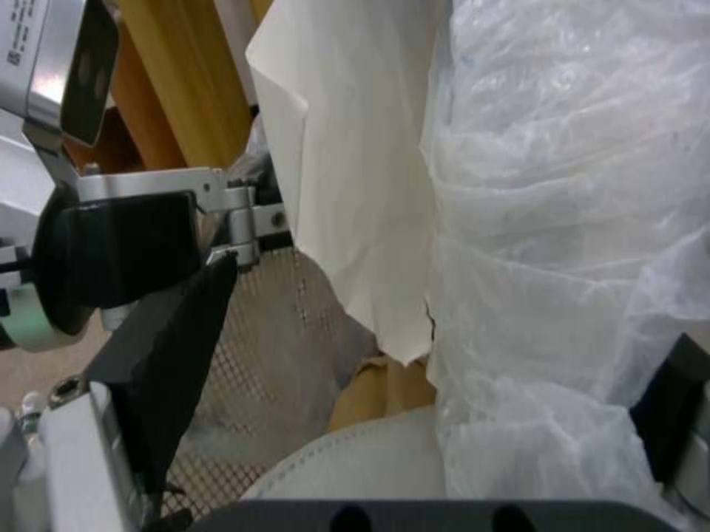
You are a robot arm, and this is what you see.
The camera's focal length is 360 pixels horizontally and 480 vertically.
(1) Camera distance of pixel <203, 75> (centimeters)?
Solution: It's roughly 136.5 cm from the lens.
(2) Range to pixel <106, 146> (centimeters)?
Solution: Its depth is about 144.9 cm.
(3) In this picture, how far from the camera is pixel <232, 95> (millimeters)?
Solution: 1506 mm.
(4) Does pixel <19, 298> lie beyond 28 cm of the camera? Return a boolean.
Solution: false
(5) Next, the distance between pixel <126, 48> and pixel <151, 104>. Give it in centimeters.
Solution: The distance is about 14.5 cm.
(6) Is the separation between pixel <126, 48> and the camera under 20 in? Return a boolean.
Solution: false
